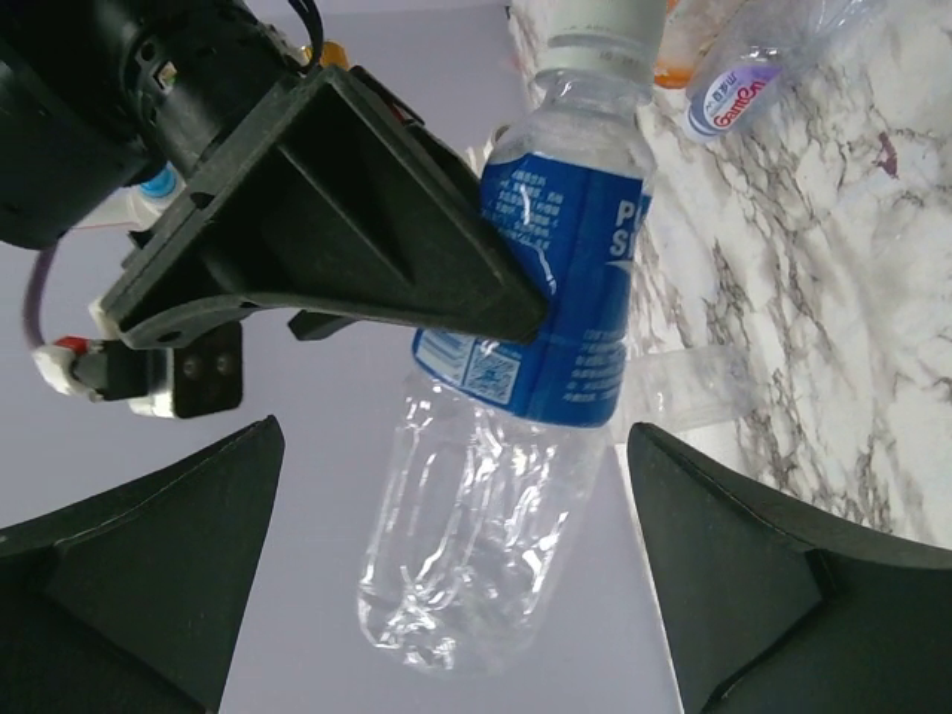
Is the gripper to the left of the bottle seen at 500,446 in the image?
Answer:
yes
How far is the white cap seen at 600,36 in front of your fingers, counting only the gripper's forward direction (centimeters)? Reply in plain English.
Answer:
About 7.4 centimeters.
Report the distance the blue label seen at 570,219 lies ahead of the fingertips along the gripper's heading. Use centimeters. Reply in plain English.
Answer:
Approximately 3.8 centimeters.
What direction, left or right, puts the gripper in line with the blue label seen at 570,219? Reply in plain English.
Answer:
My answer: right.
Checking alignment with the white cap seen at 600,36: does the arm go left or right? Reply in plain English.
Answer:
From what I can see, right.
